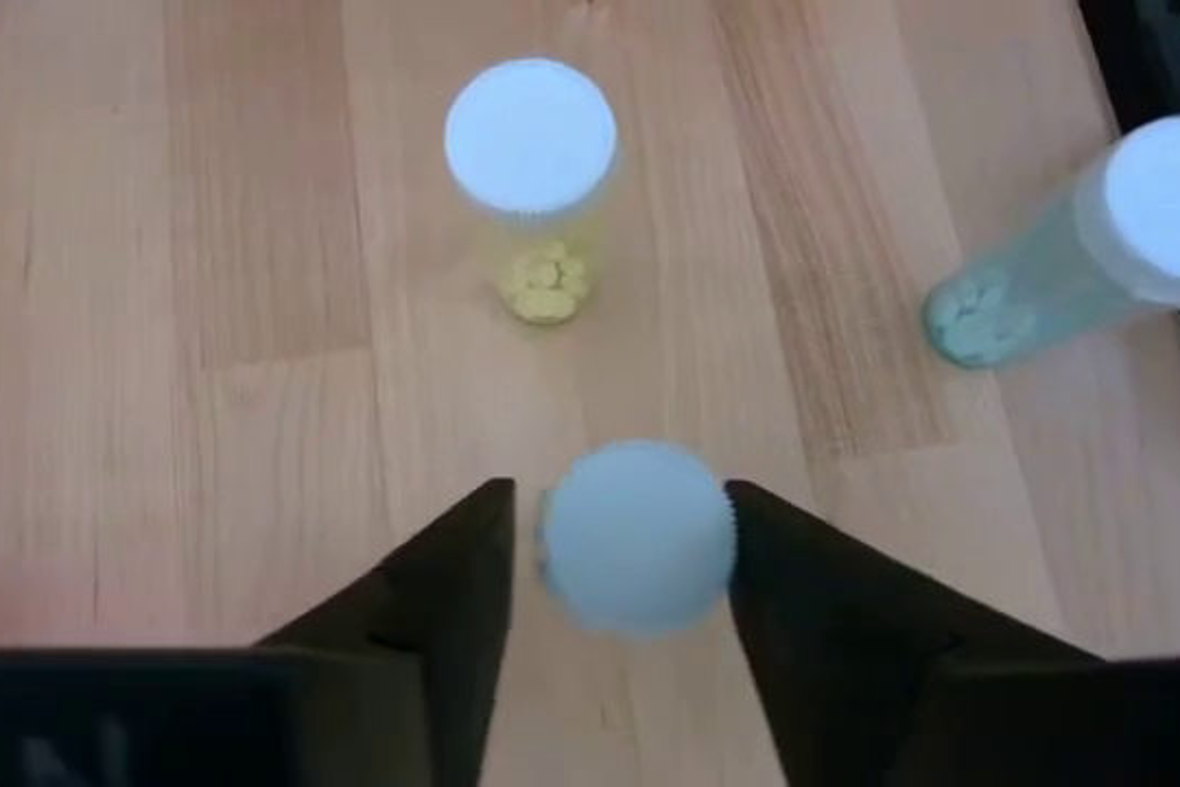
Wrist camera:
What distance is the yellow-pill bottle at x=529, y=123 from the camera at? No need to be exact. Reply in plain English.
Measured from the camera, the yellow-pill bottle at x=529, y=123 is 0.11 metres away.
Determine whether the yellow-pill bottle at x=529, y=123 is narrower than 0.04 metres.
Yep
